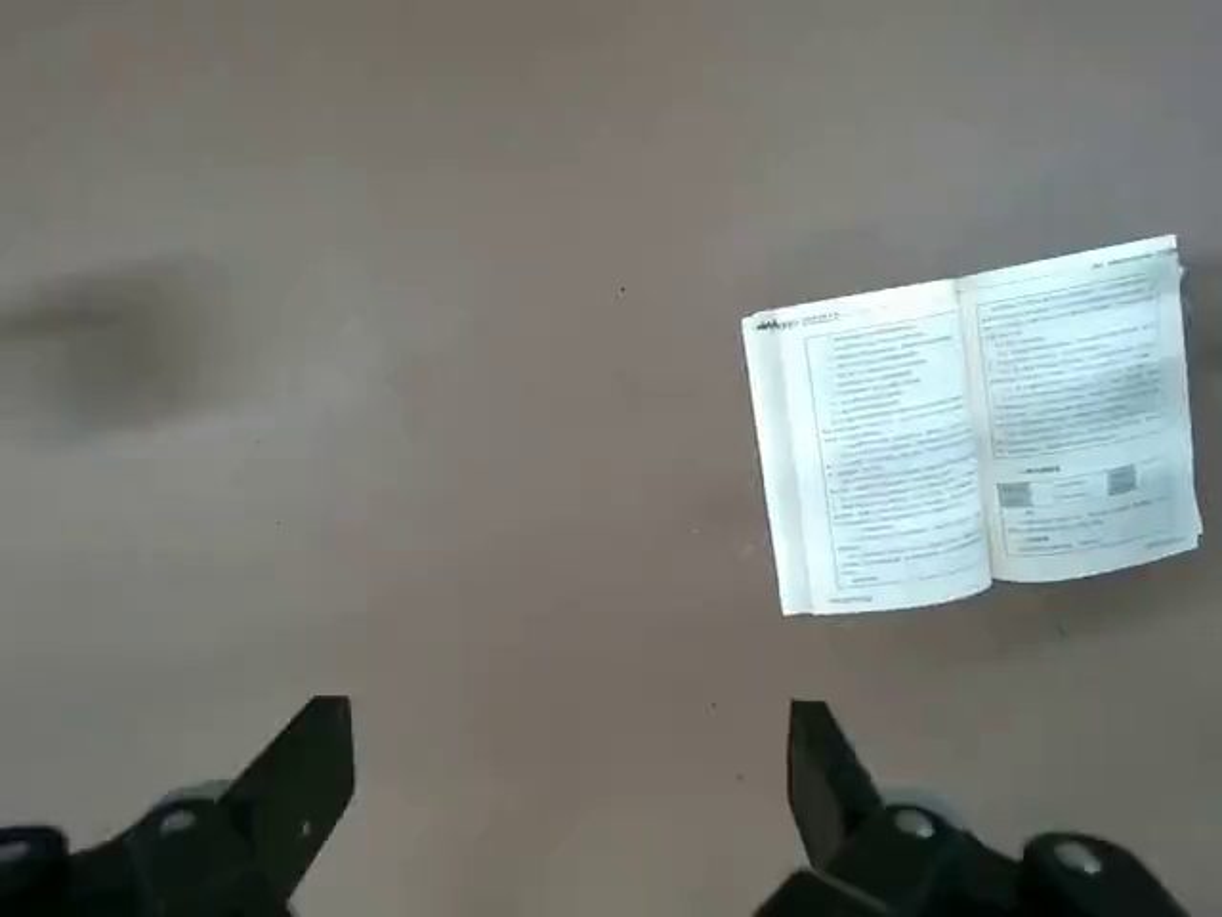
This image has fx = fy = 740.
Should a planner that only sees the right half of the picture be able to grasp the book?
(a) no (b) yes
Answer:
b
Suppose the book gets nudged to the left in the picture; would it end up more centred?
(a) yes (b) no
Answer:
a
